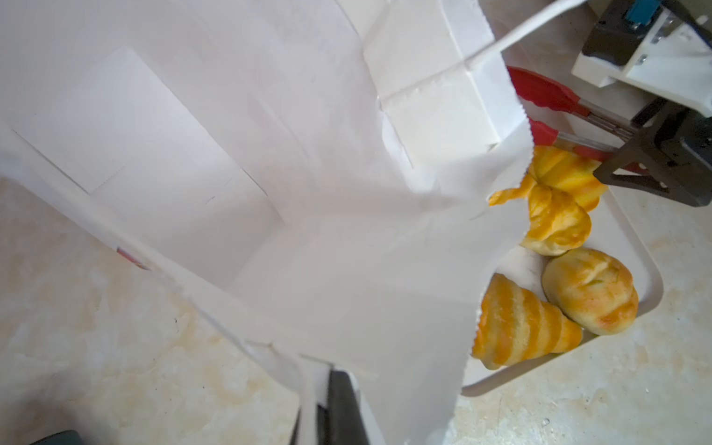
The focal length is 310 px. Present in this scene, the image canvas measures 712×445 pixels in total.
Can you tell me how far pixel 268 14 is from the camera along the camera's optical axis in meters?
0.150

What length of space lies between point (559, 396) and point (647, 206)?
236mm

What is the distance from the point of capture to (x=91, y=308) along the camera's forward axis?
0.303 m

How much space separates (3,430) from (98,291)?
0.446 feet

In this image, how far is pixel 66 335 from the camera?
29.5cm

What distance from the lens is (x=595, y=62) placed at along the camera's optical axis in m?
0.248

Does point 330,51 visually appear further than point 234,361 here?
No

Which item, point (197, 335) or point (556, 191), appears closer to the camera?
point (197, 335)

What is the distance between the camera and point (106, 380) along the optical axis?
291mm

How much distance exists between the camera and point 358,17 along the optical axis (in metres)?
0.134

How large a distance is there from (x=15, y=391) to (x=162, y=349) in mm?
142

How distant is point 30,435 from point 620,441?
56.5 centimetres

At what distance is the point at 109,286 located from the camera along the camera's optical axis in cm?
31.0

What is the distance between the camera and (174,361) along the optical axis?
0.994 feet

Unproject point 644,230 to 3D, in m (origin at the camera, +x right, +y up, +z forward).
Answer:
(0.329, -0.008, 0.397)

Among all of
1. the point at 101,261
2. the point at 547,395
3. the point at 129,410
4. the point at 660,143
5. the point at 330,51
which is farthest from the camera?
the point at 547,395

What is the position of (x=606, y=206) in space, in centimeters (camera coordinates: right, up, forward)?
(28.9, 1.8, 39.6)

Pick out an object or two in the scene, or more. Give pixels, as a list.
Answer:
- cord handle [553, 14]
